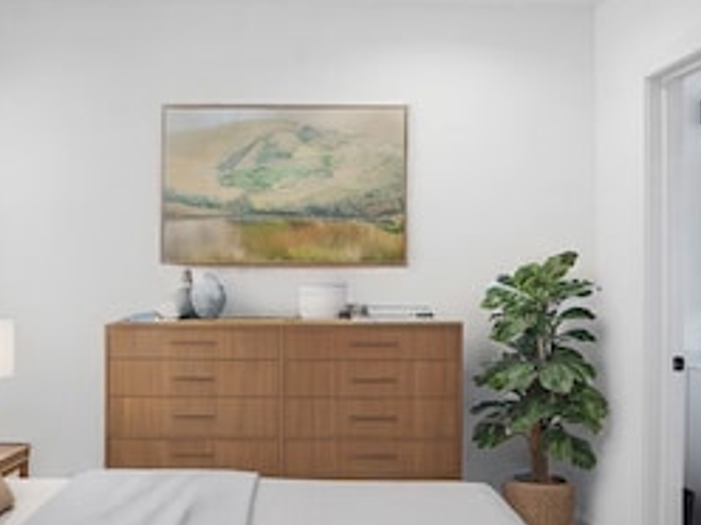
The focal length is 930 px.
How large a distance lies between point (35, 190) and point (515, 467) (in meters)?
2.82

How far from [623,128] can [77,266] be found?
272 cm

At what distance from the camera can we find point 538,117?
4791mm

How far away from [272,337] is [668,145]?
6.32ft

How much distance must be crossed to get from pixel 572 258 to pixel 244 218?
62.8 inches

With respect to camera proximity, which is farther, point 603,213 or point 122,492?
point 603,213

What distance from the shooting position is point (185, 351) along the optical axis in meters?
4.21

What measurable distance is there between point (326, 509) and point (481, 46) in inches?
109

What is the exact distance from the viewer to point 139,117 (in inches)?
182

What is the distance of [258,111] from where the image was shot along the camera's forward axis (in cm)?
467

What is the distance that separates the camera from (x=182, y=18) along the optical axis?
15.2ft

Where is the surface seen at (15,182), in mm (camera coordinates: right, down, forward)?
(-1692, -405, 4575)

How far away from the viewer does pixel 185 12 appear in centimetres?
464

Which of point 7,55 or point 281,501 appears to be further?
point 7,55

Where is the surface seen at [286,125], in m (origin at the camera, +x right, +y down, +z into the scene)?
(-0.33, -0.69, 4.68)

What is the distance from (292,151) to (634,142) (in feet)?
5.30

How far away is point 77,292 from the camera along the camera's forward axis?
459 centimetres

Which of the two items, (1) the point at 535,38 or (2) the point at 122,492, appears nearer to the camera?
(2) the point at 122,492

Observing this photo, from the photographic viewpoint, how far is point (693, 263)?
4.84 metres

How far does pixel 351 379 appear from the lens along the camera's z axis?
427 centimetres

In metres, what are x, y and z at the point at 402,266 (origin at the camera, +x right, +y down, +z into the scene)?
(0.25, 0.02, 4.72)
